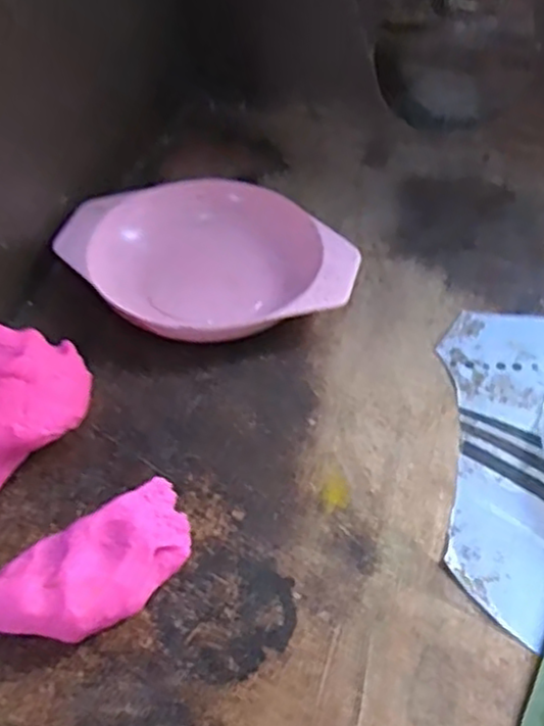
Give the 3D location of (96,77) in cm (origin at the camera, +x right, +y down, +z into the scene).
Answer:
(-11.6, -18.7, 50.8)

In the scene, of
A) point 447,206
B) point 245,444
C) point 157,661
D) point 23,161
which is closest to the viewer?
point 157,661

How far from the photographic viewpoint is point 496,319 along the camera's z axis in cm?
47.7

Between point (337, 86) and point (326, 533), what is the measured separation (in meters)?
0.421

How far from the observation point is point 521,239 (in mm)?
531

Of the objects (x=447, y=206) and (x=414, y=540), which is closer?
(x=414, y=540)

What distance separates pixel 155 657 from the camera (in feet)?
1.036

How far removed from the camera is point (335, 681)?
12.18 inches

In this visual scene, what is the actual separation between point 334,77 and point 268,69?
55 millimetres

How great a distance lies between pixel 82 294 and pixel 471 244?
26.8 cm

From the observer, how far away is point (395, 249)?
526mm

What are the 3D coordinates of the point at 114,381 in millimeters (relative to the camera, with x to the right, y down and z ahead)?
(-94, 11, 440)

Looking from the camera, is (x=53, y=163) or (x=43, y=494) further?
(x=53, y=163)

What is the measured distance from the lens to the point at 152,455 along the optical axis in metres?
0.400

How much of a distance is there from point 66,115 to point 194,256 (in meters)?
0.117

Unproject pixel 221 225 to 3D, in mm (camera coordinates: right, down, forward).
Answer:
(-34, -92, 512)

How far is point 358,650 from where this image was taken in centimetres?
32.1

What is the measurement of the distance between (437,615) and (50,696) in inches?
6.98

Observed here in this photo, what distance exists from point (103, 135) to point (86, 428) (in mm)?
228

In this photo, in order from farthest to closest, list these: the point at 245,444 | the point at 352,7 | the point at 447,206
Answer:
1. the point at 352,7
2. the point at 447,206
3. the point at 245,444

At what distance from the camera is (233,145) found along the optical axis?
0.639 m

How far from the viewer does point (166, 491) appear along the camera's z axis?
347mm

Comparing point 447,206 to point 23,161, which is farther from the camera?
point 447,206
